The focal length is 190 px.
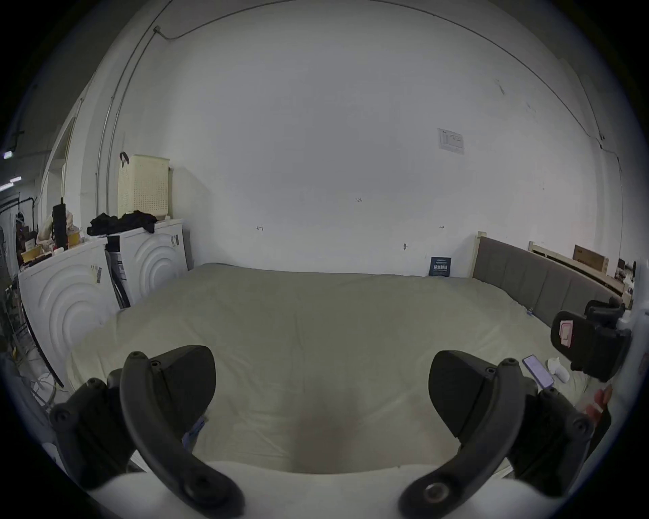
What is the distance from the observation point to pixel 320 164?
3.614ft

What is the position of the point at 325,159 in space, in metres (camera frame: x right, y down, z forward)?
(0.004, -0.628, 1.091)

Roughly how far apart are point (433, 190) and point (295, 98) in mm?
1114

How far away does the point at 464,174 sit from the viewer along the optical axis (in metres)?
1.05

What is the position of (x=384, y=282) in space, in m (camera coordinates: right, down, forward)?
(0.340, 0.127, 1.057)

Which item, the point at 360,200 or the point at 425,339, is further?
the point at 360,200

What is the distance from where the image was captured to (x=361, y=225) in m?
1.19

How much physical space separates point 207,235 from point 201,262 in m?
0.23

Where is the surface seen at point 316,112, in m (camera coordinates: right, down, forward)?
(-0.057, -0.959, 0.999)

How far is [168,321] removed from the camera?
0.55 metres

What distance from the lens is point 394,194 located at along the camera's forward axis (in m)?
1.13

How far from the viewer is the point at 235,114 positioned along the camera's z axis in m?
1.00

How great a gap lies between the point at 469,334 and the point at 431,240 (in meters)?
0.79

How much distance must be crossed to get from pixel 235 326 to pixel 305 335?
0.25 meters

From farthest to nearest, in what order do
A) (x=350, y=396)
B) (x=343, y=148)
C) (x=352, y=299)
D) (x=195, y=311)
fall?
(x=343, y=148), (x=352, y=299), (x=195, y=311), (x=350, y=396)

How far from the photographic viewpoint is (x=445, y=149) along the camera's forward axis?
1013 mm

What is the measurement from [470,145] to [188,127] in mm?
2157

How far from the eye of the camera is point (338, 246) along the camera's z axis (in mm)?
1234

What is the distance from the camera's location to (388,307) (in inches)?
30.89

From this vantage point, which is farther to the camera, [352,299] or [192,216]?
[192,216]

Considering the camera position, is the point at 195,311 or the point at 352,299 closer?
the point at 195,311

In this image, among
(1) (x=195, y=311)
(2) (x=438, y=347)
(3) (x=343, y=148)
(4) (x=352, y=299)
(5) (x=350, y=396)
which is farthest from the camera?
(3) (x=343, y=148)

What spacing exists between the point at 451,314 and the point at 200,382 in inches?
35.68
